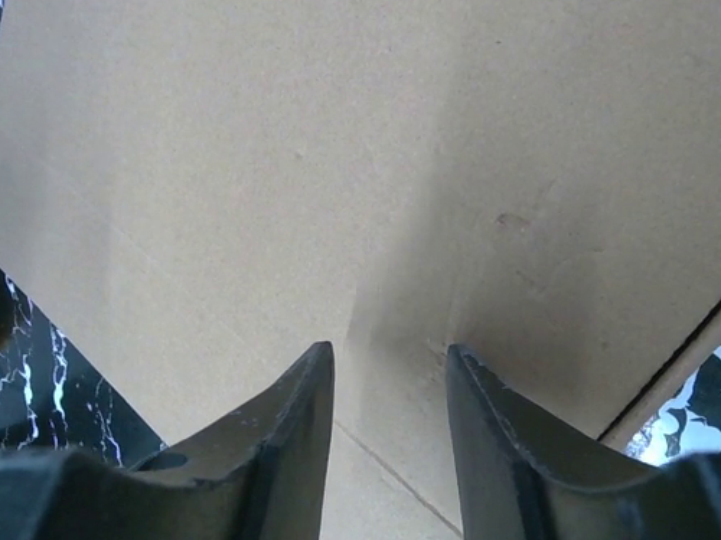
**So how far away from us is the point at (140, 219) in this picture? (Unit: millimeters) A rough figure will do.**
It's about 203 millimeters away.

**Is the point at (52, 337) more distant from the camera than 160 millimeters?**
yep

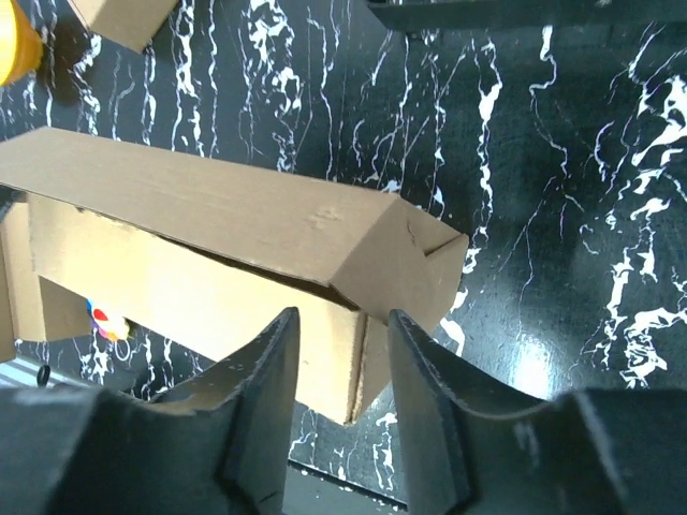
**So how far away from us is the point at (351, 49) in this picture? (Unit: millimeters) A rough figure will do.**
It's about 367 millimeters away.

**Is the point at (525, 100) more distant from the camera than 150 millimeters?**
yep

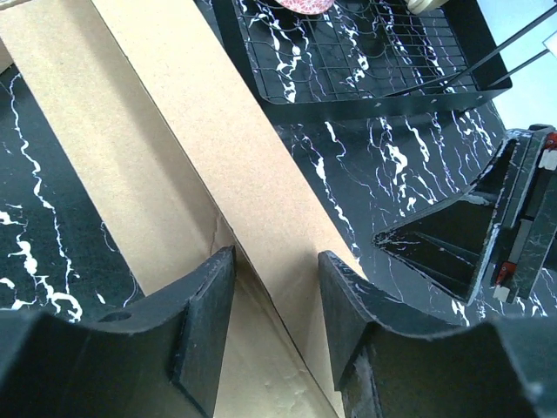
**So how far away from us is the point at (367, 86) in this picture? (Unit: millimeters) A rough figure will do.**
It's about 473 millimeters away.

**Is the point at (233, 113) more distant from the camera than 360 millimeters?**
nope

